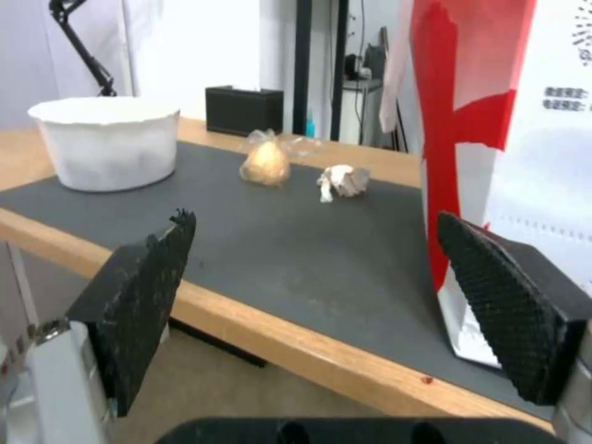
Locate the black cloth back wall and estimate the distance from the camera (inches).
I can't see the black cloth back wall here.

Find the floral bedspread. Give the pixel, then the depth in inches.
I can't find the floral bedspread in this picture.

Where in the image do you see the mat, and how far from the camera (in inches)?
(277, 246), 15 inches

